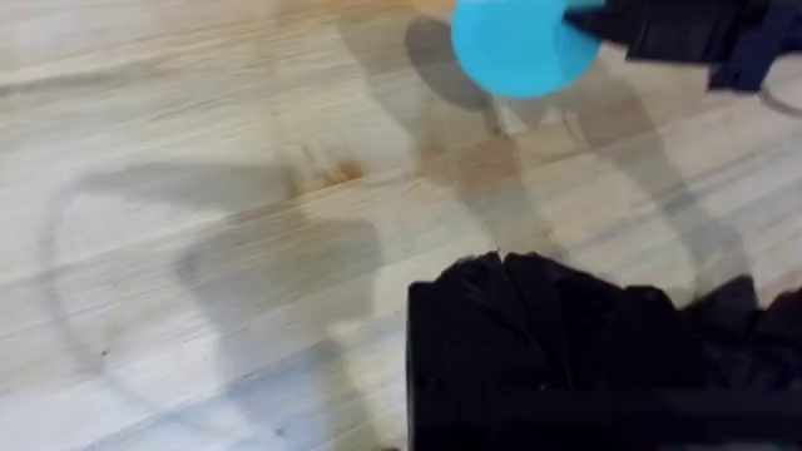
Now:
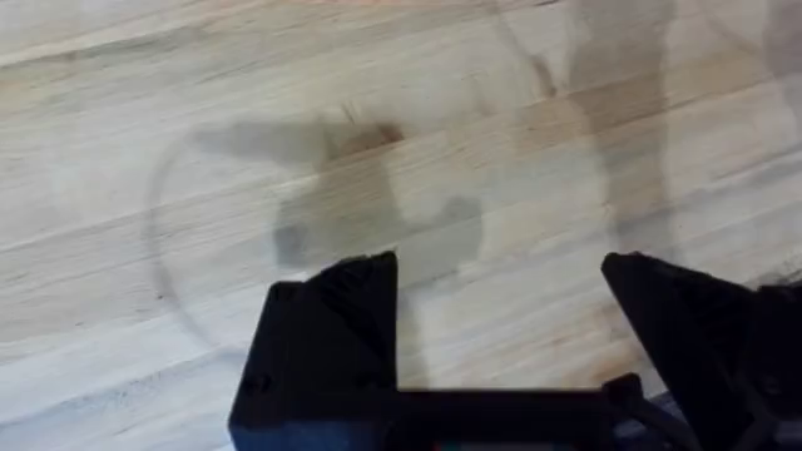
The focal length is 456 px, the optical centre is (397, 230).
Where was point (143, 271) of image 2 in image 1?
[85, 324]
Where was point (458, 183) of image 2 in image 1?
[416, 217]
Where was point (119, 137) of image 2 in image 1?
[59, 178]
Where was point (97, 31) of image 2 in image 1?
[35, 66]
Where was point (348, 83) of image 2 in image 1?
[308, 122]
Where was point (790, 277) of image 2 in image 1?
[700, 291]
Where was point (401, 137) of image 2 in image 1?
[360, 174]
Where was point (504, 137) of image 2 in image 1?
[456, 173]
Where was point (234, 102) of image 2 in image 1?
[190, 140]
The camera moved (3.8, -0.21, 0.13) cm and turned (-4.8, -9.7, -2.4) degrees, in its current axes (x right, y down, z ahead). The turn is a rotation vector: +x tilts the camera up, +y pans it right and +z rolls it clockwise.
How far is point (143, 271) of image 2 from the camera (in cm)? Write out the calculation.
Match in image 1: (85, 324)
Lens distortion: small
With the camera's turn undone = (85, 324) rotated by (4.8, 9.7, 2.4) degrees = (188, 268)
Parallax in x = 188 - 143 = 45 px
Pixels from centre = 188 - 397 = -209 px
Depth = (focal length * move right - pixels from centre * move ahead) / parallax = (456 * 3.8 - (-209) * 0.13) / 45 = (1732.8 - (-27.17)) / 45 = 1759.97 / 45 = 39.1 cm
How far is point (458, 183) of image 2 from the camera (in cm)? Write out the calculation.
Match in image 1: (416, 217)
Lens distortion: small
With the camera's turn undone = (416, 217) rotated by (4.8, 9.7, 2.4) degrees = (496, 180)
Parallax in x = 496 - 458 = 38 px
Pixels from centre = 496 - 397 = 99 px
Depth = (focal length * move right - pixels from centre * move ahead) / parallax = (456 * 3.8 - 99 * 0.13) / 38 = (1732.8 - 12.87) / 38 = 1719.93 / 38 = 45.3 cm
